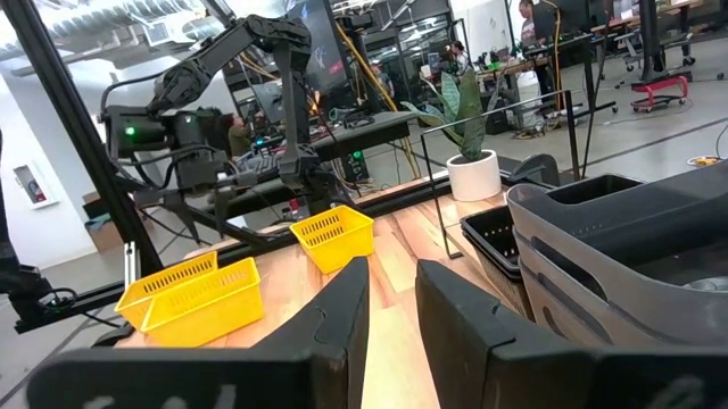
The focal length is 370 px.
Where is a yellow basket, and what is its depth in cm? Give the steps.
Location: (334, 239)
Edge pixels: (305, 252), (372, 220)
Size in the image = √((372 - 305)² + (252 - 220)²) = 74 px
Real size ≈ 11.9 cm
Depth = focal length · real size / size in the image = 370 · 11.9 / 74 = 59.5 cm
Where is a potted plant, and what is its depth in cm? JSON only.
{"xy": [473, 170], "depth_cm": 68.6}
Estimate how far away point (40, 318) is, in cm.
70.9
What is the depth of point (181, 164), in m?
0.559
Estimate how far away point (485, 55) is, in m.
3.714
